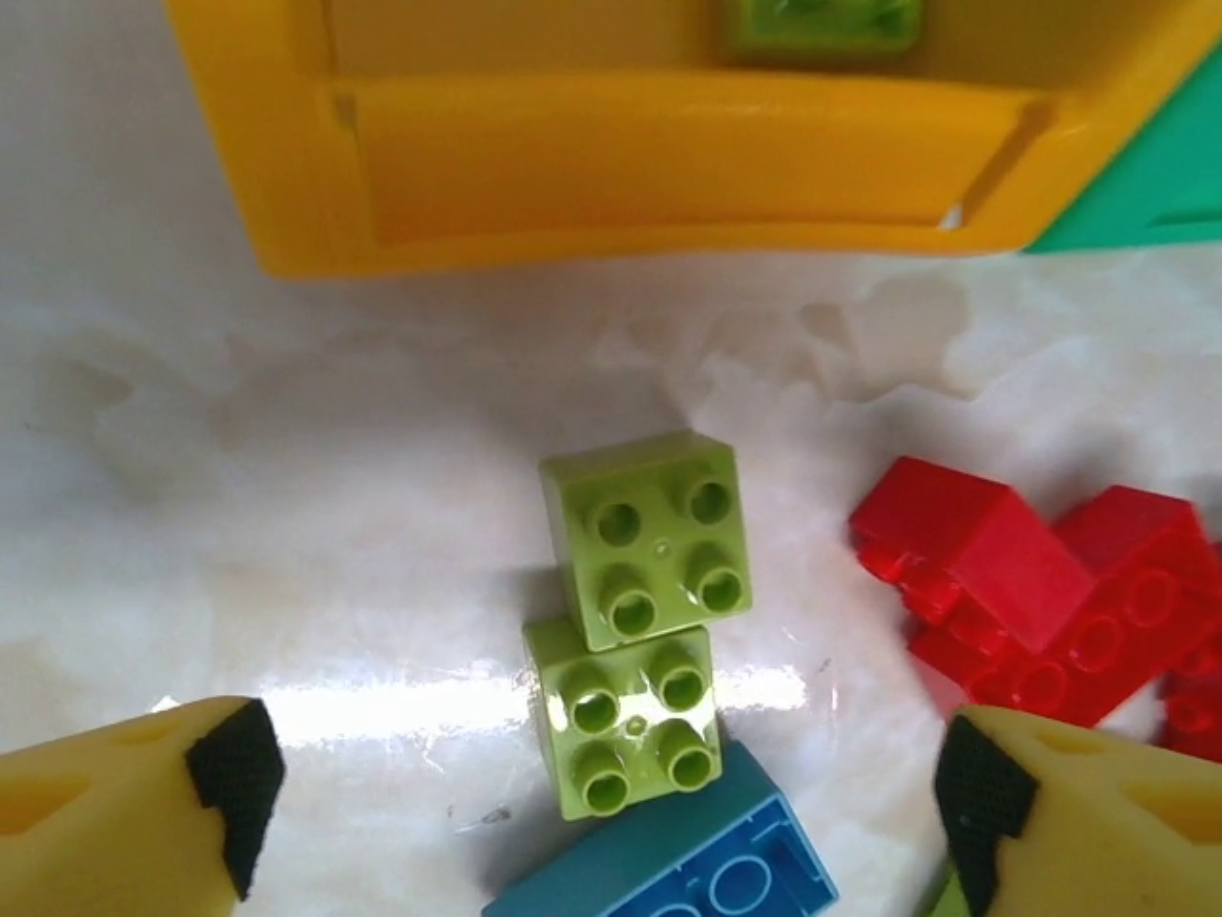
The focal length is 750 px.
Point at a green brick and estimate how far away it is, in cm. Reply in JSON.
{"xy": [646, 516], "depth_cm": 12.7}
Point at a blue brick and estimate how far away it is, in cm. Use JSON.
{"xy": [715, 851], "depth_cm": 14.6}
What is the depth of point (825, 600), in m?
0.164
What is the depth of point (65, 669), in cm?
12.8
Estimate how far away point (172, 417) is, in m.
0.125
